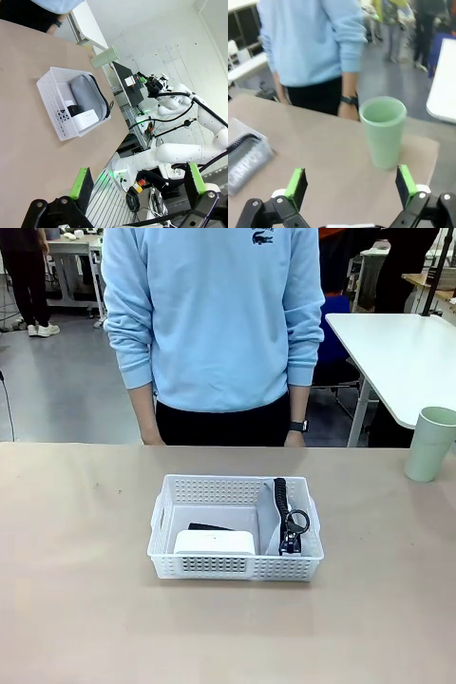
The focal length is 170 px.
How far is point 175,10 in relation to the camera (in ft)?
9.67

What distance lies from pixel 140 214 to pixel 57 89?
3.186 feet

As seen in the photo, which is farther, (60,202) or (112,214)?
(112,214)

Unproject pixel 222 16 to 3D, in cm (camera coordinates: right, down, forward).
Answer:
(181.9, -168.4, 216.9)

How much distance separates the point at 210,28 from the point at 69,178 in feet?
11.83

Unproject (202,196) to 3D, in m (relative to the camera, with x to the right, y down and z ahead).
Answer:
(0.053, 0.050, 0.087)

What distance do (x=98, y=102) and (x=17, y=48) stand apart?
34.9 centimetres

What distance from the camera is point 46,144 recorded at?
0.43m

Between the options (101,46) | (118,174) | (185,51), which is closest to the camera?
(118,174)

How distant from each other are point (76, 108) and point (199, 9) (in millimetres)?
3511

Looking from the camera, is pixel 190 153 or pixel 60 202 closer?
pixel 60 202

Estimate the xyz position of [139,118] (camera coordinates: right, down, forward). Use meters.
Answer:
(0.358, 0.057, 2.413)

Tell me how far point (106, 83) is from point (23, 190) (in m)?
0.89

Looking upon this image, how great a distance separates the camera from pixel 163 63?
3220 mm

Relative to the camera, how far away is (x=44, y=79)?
0.47 meters

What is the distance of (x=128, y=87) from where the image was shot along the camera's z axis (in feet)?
7.08

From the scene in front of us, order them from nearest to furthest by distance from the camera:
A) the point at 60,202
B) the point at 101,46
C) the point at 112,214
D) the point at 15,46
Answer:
the point at 60,202, the point at 15,46, the point at 112,214, the point at 101,46

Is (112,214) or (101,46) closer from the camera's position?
(112,214)

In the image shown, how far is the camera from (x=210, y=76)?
2.97 m

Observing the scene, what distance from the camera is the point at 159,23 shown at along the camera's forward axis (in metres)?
3.09

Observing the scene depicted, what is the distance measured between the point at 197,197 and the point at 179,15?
12.317 feet

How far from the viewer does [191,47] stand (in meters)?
3.00

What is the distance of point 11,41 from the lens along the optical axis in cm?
42.1
